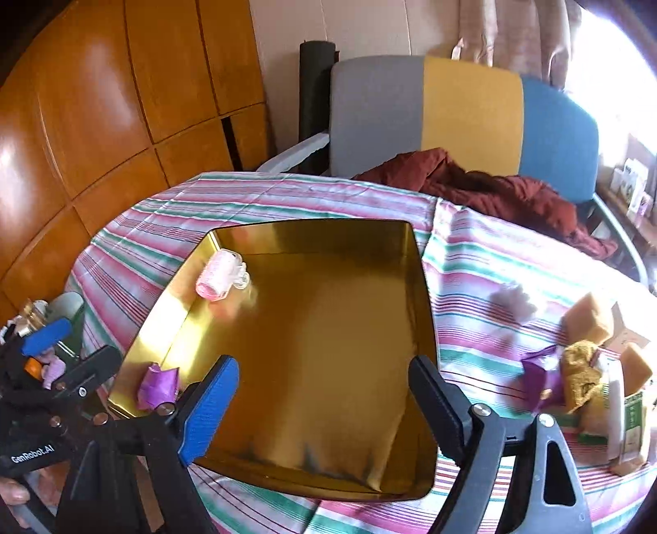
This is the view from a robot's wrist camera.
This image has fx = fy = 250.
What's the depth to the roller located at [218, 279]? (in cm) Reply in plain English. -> Looking through the camera, the roller located at [218, 279] is about 29.0 centimeters away.
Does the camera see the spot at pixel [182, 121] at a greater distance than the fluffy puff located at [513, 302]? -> Yes
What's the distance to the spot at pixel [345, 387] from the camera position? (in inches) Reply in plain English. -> The z-distance from the camera to the spot at pixel [345, 387] is 8.3 inches.
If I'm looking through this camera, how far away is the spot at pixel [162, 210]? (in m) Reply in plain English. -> The depth of the spot at pixel [162, 210] is 0.571 meters.
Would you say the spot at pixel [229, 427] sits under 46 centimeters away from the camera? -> Yes
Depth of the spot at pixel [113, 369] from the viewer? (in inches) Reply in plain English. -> The z-distance from the camera to the spot at pixel [113, 369] is 4.3 inches.
